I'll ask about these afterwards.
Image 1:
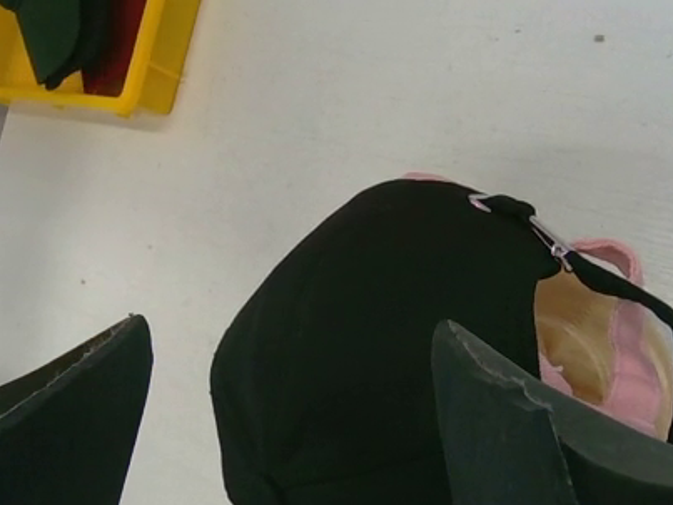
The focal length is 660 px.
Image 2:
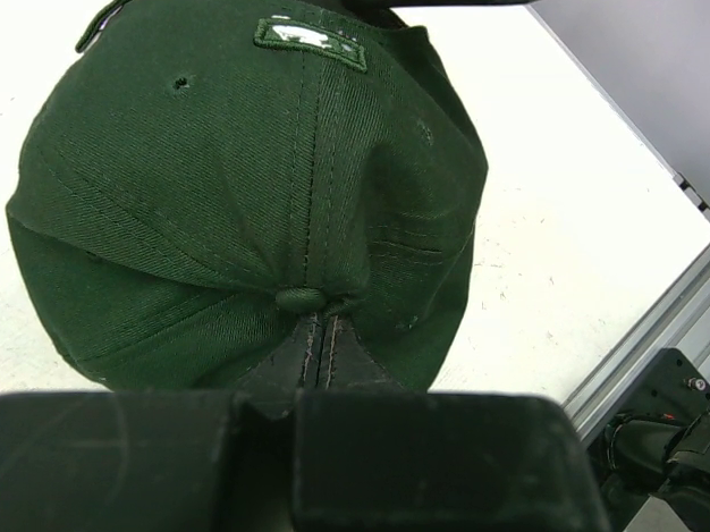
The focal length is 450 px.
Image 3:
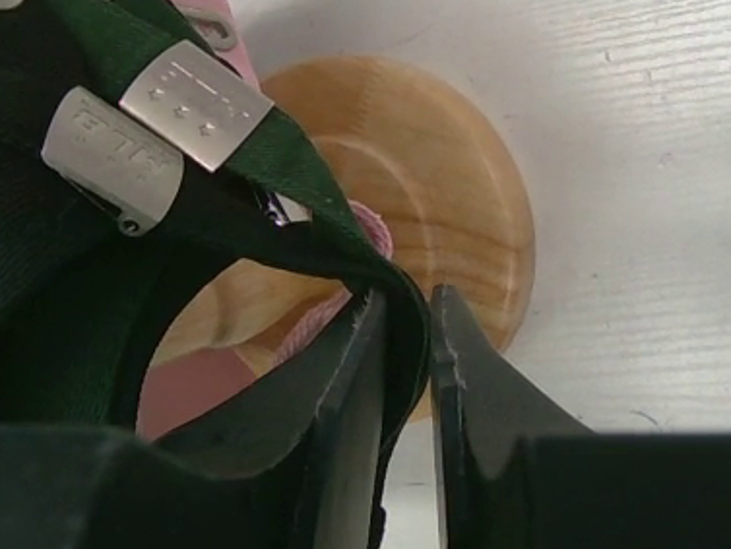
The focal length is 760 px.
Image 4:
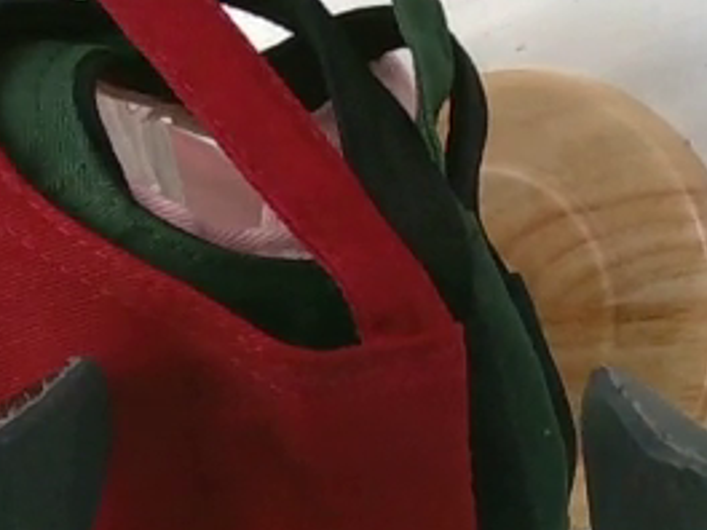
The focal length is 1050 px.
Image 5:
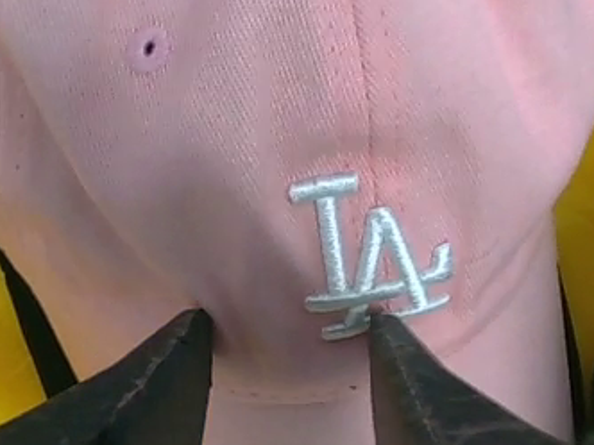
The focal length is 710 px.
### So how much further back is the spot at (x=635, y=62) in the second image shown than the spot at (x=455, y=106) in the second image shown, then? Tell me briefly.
By about 270 mm.

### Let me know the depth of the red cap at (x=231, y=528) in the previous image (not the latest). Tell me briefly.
161 mm.

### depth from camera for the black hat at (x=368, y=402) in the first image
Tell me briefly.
Somewhere near 197 mm.

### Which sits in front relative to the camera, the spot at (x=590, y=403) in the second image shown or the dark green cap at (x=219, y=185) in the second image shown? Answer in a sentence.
The dark green cap at (x=219, y=185) in the second image shown is nearer the lens.

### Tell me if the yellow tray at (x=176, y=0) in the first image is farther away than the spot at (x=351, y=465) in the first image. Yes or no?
Yes

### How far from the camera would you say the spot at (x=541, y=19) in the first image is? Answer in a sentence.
It's 444 mm away.

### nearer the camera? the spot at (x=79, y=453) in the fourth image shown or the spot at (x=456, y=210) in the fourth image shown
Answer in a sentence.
That would be the spot at (x=79, y=453) in the fourth image shown.

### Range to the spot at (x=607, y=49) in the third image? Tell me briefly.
Estimated at 263 mm.

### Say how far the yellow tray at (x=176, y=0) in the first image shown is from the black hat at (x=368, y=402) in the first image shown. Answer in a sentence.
I'd say 527 mm.

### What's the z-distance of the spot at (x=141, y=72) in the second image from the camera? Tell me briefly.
Somewhere near 137 mm.

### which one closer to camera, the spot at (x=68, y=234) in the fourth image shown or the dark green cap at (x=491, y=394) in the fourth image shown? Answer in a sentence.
That's the spot at (x=68, y=234) in the fourth image shown.

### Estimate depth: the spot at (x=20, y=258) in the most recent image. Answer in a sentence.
It's 160 mm away.

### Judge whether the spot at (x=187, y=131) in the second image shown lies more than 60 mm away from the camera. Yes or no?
Yes

